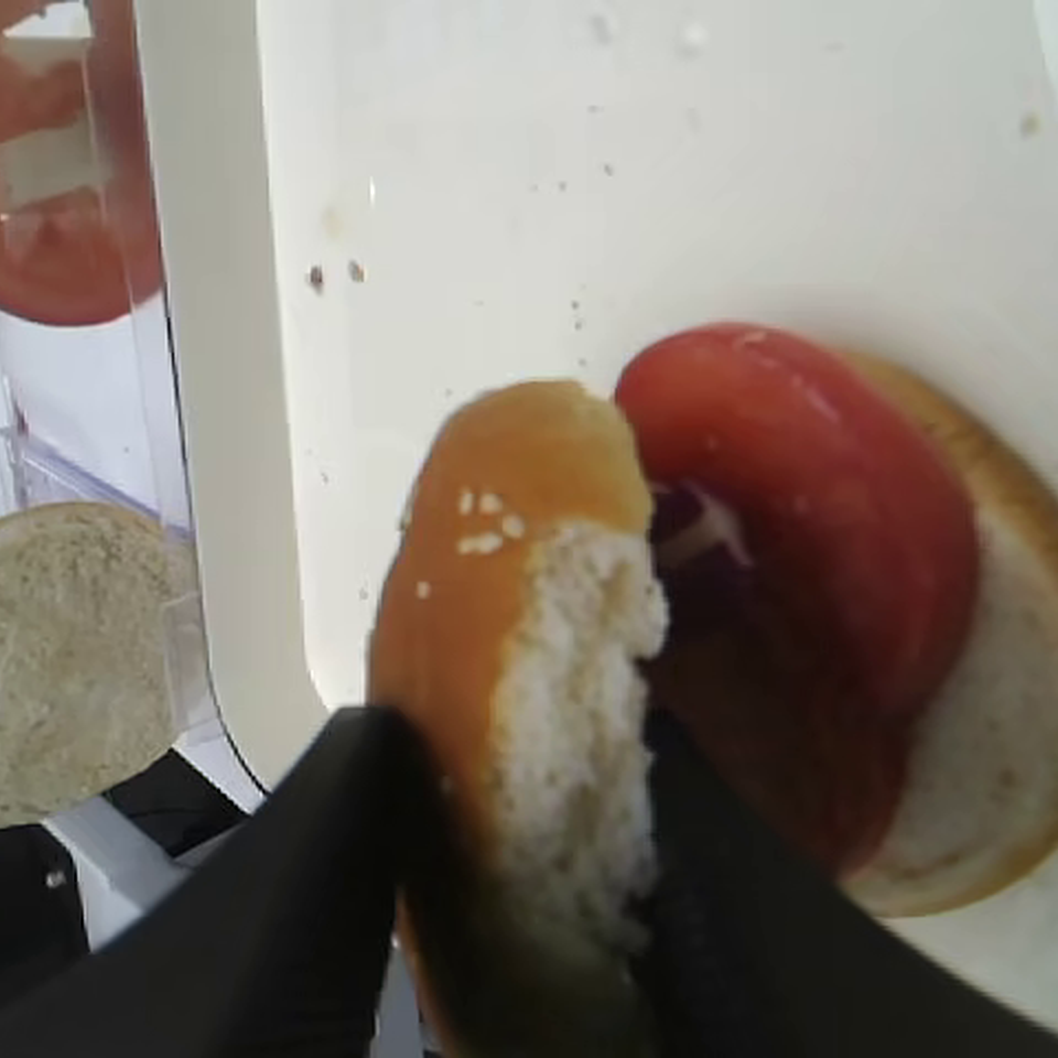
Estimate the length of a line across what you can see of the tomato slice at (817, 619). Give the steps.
Real size ≈ 6.8 cm
Edge pixels: (777, 331), (851, 864)
Size in the image = sqrt((851 - 777)^2 + (864 - 331)^2) = 538 px
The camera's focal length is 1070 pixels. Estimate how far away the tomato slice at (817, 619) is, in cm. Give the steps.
Distance = focal length * real size / size in the image = 1070 * 6.8 / 538 = 13.5 cm
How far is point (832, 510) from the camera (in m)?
0.13
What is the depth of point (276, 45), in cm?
23.0
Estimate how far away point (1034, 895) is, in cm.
15.5
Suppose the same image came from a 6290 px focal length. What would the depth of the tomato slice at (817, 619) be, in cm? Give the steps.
Distance = focal length * real size / size in the image = 6290 * 6.8 / 538 = 79.5 cm
